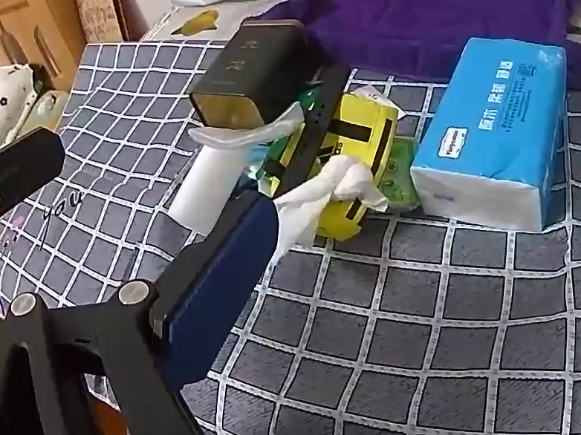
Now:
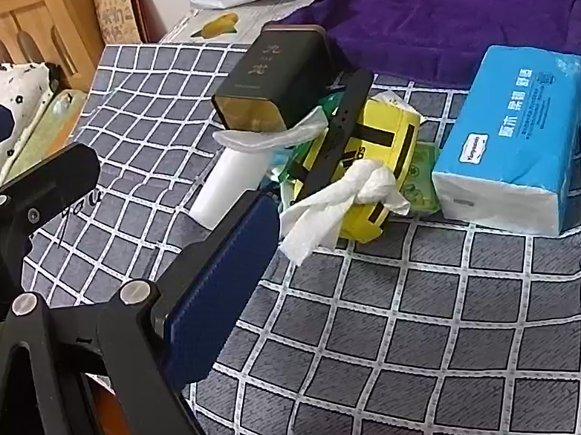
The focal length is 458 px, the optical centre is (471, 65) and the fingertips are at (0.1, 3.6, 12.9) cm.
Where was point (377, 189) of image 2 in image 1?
[354, 185]
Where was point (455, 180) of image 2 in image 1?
[434, 175]
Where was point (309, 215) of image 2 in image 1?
[285, 212]
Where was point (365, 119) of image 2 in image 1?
[341, 114]
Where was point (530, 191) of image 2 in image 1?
[511, 185]
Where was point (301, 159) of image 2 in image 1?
[277, 155]
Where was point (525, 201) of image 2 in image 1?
[506, 196]
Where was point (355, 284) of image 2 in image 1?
[334, 283]
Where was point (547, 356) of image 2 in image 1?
[530, 355]
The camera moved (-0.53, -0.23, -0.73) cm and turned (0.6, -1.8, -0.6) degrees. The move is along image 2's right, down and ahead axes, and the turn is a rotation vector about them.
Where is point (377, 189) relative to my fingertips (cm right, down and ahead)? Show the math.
Same point in image 1: (354, 185)
Lens distortion: small
Without the rotation = (354, 185) rotated by (-0.6, 1.8, 0.6) degrees = (368, 188)
Parallax in x = 368 - 377 = -9 px, too small to triangulate
Depth by eye ≈ 28.4 cm
Right of the camera ≈ -6.1 cm
Down from the camera ≈ 8.1 cm
From the fingertips = (right, down, depth) - fingertips = (-6.1, 8.1, 28.4) - (0.1, 3.6, 12.9) = (-6.2, 4.5, 15.5) cm
Between the fingers? no
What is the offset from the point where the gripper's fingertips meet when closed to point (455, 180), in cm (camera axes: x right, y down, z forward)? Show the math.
Same point in image 1: (434, 175)
Lens distortion: small
Without the rotation = (434, 175) rotated by (-0.6, 1.8, 0.6) degrees = (447, 180)
Parallax in x = 447 - 455 = -8 px, too small to triangulate
Depth by eye ≈ 30.2 cm
Right of the camera ≈ -1.1 cm
Down from the camera ≈ 7.8 cm
From the fingertips = (right, down, depth) - fingertips = (-1.1, 7.8, 30.2) - (0.1, 3.6, 12.9) = (-1.2, 4.2, 17.3) cm
Between the fingers? no
